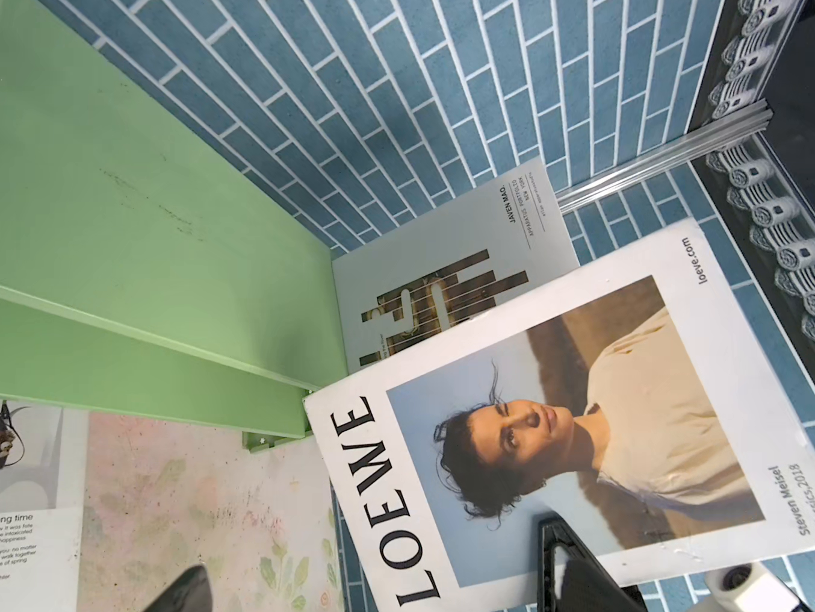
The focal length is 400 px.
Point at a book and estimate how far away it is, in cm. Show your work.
Location: (599, 404)
Endpoints: (362, 568), (774, 375)
Size in pixels = √((774 − 362)² + (568 − 375)²) = 455 px
True size ≈ 26.9 cm
Distance from the camera = focal length × true size / size in pixels = 400 × 26.9 / 455 = 23.6 cm
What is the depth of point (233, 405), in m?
0.50
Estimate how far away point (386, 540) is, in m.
0.28
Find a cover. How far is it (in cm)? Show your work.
Location: (491, 246)
Endpoints: (341, 315), (559, 211)
Size in pixels = √((559 − 341)² + (315 − 211)²) = 242 px
True size ≈ 26.3 cm
Distance from the camera = focal length × true size / size in pixels = 400 × 26.3 / 242 = 43.5 cm
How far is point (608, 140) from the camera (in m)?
0.72
